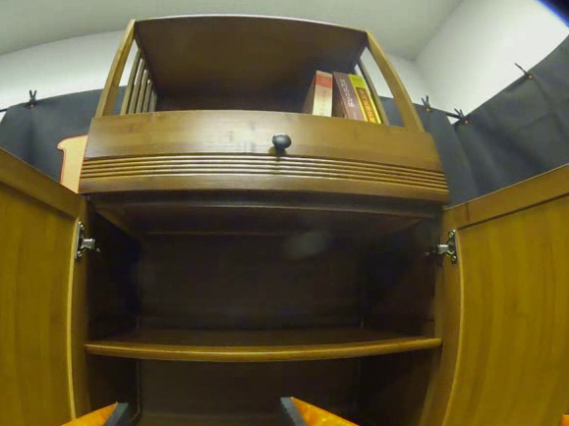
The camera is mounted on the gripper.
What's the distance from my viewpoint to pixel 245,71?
848 millimetres
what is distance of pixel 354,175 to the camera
463 millimetres
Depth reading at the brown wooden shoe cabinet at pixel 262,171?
436 millimetres
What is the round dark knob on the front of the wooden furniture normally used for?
It is normally used as a handle to pull the drawer open.
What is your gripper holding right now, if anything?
Nothing, it's empty.
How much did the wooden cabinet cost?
I can't tell from the photo.
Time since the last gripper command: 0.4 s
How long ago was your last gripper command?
0.4 seconds ago.
